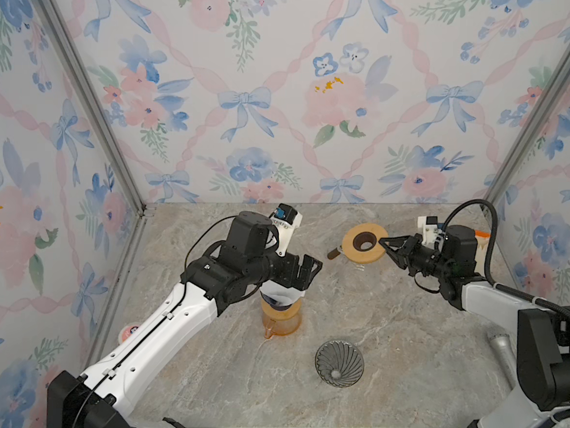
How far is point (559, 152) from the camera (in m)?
0.94
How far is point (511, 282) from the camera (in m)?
1.05
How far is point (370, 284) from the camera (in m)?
1.04
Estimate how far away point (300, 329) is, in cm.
95.0
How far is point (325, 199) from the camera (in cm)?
125.1
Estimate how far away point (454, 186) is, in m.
1.21
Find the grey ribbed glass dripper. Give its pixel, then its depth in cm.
(339, 362), 85.8 cm
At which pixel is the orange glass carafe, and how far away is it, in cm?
(278, 319), 87.0 cm
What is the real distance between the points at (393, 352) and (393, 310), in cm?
11.7
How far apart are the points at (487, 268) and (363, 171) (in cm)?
57.0
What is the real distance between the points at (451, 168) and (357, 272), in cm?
46.4
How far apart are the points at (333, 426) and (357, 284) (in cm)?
38.8
